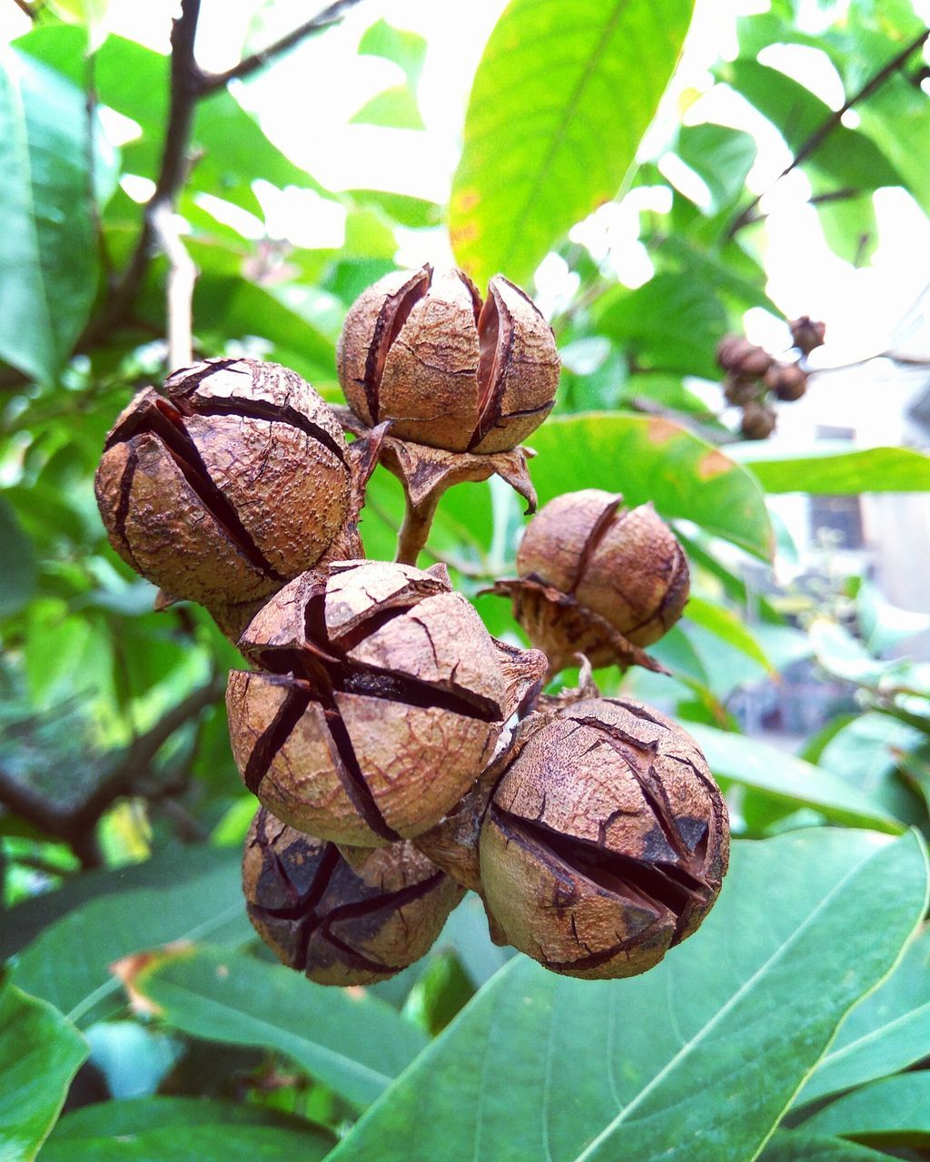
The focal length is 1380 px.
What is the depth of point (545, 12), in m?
0.19
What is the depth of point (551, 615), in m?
0.15
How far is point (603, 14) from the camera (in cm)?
19.4
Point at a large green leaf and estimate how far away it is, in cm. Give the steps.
Pixel: (285, 1018)
Edges: (143, 969), (410, 1060)
Size in the image = sqrt((410 - 143)^2 + (1060 - 969)^2) = 282 px
Actual size: about 3.8 cm
Depth = focal length * actual size / size in the image = 1380 * 3.8 / 282 = 18.6 cm
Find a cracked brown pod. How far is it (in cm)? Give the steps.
Pixel: (371, 701)
Edges: (248, 784), (482, 625)
Size in the image = sqrt((482 - 248)^2 + (784 - 625)^2) = 283 px
Actual size: about 2.3 cm
Depth = focal length * actual size / size in the image = 1380 * 2.3 / 283 = 11.2 cm
